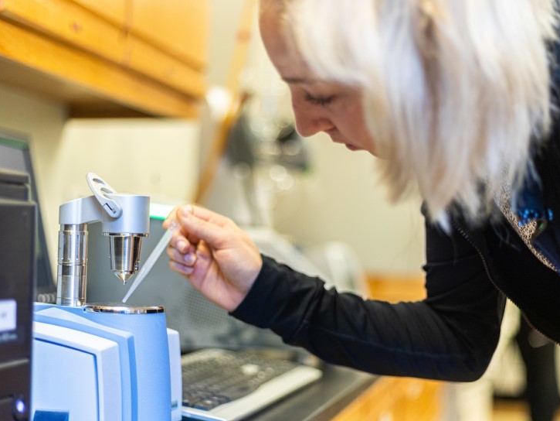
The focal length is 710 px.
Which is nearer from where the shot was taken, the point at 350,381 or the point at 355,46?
the point at 355,46

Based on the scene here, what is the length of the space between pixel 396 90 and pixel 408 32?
53mm

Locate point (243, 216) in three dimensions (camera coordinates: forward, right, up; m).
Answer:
(2.27, -0.12, -0.02)

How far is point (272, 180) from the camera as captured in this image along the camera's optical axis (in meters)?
2.86

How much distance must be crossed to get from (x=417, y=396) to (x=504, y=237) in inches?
58.2

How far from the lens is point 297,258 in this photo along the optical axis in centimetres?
159

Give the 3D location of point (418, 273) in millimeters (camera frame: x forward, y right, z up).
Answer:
(3098, 604, -275)

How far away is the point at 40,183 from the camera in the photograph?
1655 mm

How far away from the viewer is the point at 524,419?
458 centimetres

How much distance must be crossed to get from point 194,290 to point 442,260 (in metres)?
0.54

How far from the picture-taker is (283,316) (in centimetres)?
106

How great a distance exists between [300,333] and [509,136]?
535 mm

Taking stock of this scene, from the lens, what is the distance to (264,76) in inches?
107

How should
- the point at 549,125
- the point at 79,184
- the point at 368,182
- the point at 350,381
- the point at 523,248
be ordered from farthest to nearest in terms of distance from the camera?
the point at 368,182 > the point at 79,184 > the point at 350,381 > the point at 523,248 > the point at 549,125

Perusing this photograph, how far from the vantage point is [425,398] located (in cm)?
245

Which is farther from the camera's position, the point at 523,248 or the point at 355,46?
the point at 523,248

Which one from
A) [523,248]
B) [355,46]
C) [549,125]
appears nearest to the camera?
[355,46]

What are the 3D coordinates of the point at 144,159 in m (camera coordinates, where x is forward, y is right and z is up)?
(2.18, -0.42, 0.16)

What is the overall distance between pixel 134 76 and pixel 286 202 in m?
1.97

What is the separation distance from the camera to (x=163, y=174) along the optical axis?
227 cm

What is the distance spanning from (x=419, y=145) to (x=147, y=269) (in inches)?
18.8

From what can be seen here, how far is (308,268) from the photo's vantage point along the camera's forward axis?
1.58 m

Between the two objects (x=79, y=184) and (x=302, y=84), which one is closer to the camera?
(x=302, y=84)
